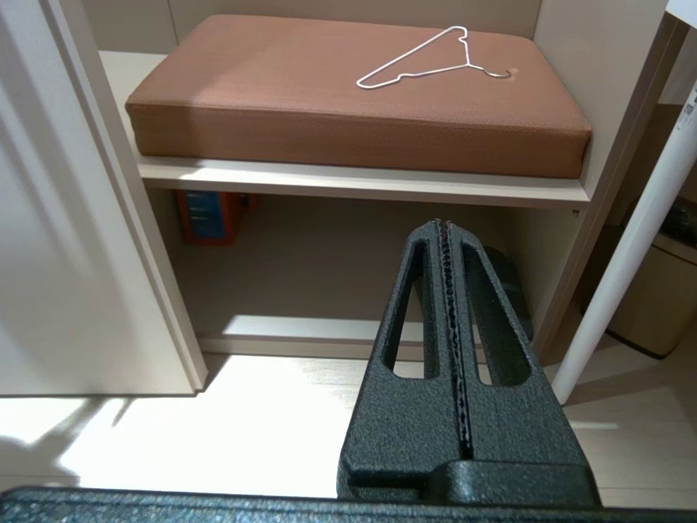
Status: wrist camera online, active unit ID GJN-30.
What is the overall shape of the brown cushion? Rectangular, like a thick slab
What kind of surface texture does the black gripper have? A rough, grainy texture
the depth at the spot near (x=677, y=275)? around 81.8 cm
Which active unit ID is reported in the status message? GJN-30
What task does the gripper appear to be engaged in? Possibly picking up a clothes hanger
